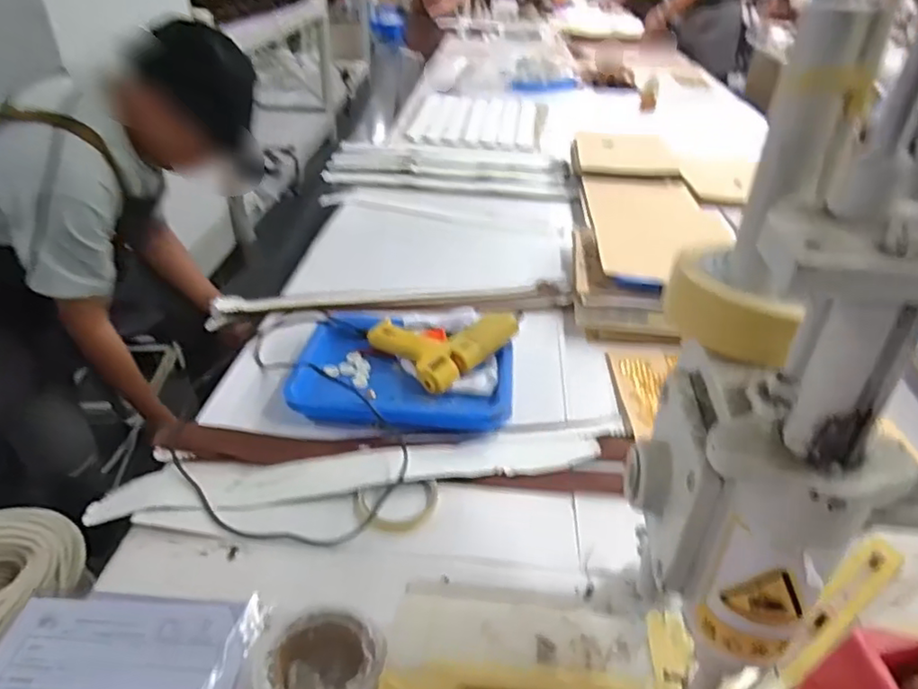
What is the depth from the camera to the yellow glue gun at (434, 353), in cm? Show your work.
Edge pixels: (367, 339), (519, 328)
Physical span parallel to the image plane ≈ 21.7 cm
Span in pixels = √((519 − 367)² + (339 − 328)²) = 152 px
Focal length ≈ 620 px
Distance = focal length × physical span ÷ span in pixels = 620 × 21.7 ÷ 152 = 88.5 cm
